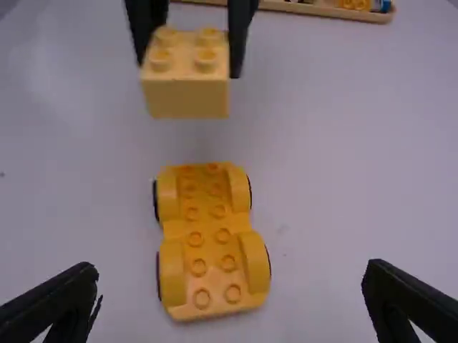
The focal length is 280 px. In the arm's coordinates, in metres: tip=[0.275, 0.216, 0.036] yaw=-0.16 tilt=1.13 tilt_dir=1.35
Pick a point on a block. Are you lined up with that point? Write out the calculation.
Block: at (187, 96)
Spot straight below the gripper: (218, 317)
Offset right in the picture ≈ -0.020 m
Offset up in the picture ≈ 0.056 m
Picture right, in the arm's axes = (cos(yaw), sin(yaw)) = (cos(-0.16), sin(-0.16)) = (0.987, -0.159)
Picture up, in the arm's axes = (-sin(yaw), cos(yaw)) = (0.159, 0.987)
Move = offset right · picture right + offset up · picture up = -0.020 · (0.987, -0.159) + 0.056 · (0.159, 0.987) = (-0.011, 0.058) m
Target = tip + move = (0.275, 0.216) + (-0.011, 0.058) = (0.264, 0.274) m
Distance to move = √((-0.011)² + 0.058²) = 0.059 m
Lined up (within 0.02 m)? 0.059 ≥ 0.02, so no
